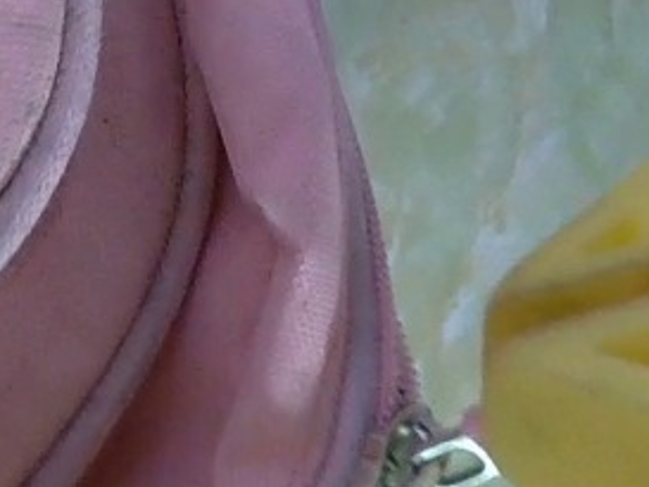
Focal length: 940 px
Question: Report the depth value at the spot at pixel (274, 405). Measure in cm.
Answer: About 10.5 centimetres.

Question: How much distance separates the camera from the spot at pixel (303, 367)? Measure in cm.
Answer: About 10.6 centimetres.

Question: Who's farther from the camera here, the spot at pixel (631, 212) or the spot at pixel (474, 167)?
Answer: The spot at pixel (474, 167).

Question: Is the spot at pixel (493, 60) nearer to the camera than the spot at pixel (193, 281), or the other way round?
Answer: The spot at pixel (193, 281).

